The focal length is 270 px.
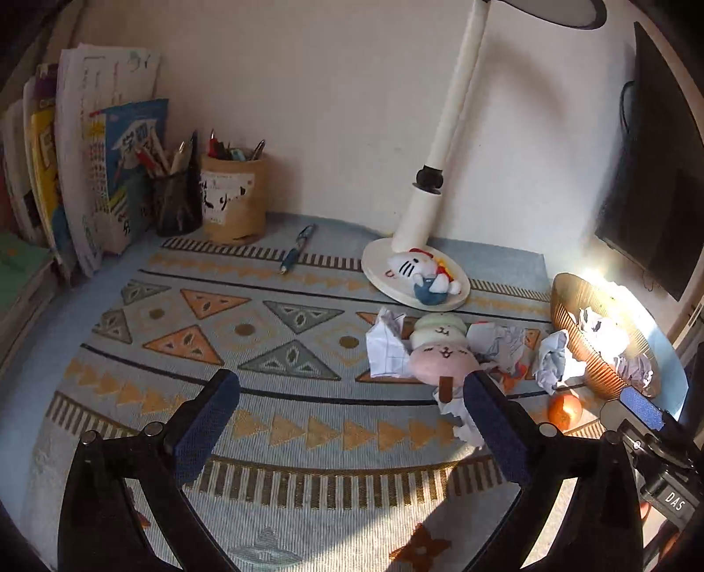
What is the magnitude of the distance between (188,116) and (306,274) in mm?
324

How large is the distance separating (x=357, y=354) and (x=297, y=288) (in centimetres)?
10.8

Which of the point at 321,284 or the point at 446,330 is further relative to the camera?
the point at 321,284

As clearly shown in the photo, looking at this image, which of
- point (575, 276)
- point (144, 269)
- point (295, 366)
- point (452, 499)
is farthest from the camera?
point (575, 276)

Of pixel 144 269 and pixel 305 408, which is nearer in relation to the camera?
pixel 305 408

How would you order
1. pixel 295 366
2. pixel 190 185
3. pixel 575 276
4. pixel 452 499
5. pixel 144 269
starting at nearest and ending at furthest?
pixel 452 499 < pixel 295 366 < pixel 144 269 < pixel 190 185 < pixel 575 276

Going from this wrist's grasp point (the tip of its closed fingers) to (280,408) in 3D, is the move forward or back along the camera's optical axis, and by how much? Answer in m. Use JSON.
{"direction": "forward", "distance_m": 0.059}

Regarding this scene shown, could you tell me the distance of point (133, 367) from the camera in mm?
175

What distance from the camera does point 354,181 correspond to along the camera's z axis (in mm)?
393

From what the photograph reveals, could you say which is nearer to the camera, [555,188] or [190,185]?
[190,185]

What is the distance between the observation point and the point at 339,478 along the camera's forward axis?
154 millimetres

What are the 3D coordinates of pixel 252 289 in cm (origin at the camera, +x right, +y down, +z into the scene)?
(-10.8, -0.5, 29.0)

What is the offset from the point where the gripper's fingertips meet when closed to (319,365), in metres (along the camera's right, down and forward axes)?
(-0.025, 0.028, 0.099)

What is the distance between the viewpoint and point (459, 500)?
0.481 feet

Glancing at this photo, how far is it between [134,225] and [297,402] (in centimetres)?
35.7

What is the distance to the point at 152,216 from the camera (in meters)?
0.34

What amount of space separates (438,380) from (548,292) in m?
0.43

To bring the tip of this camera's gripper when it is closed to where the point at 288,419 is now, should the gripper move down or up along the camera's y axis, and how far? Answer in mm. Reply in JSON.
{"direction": "down", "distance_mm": 60}

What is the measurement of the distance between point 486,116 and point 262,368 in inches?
18.07

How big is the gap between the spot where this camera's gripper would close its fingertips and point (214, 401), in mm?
68

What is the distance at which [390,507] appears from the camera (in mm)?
141

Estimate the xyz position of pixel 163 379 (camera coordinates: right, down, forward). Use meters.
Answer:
(-0.154, 0.071, 0.179)

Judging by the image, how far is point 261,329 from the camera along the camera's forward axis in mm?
248

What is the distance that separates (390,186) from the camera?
39.8 cm

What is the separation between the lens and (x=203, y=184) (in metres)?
0.30

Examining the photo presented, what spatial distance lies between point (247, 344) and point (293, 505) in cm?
14.4

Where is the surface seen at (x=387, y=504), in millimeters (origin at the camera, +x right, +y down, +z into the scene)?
(26, 144, 143)
